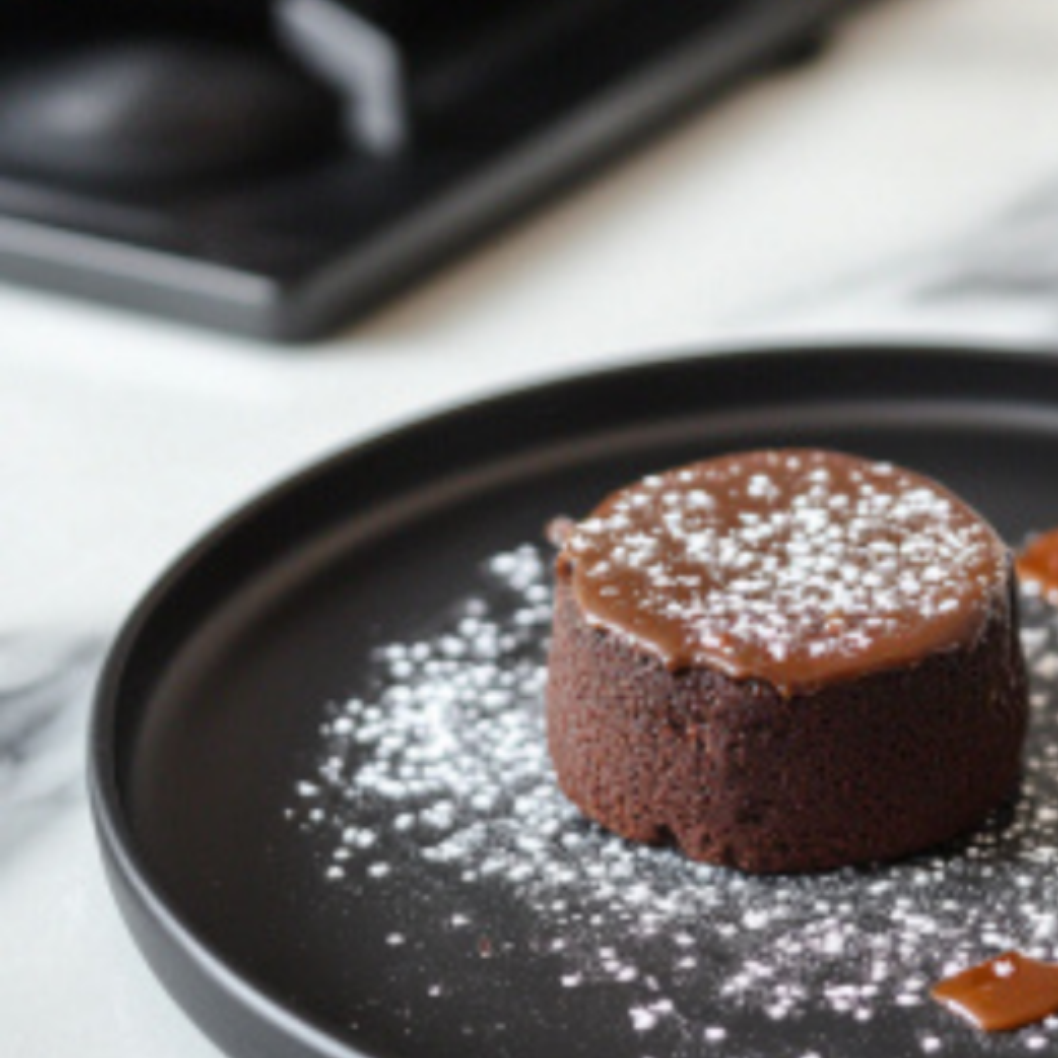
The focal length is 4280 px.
Prompt: Looking at this photo, what's the depth of the chocolate cake at (784, 663), in centimetres? Roughly is fine.
Response: Roughly 66 cm

Prompt: Depth ordering question: the caramel sauce at (1012, 992) in front of the spot at pixel (92, 212) relative to the camera?
Response: Yes

Prompt: From the spot at pixel (92, 212), how far is the spot at pixel (200, 788), in centimetres? Roughly is fine.
Response: Roughly 23 cm

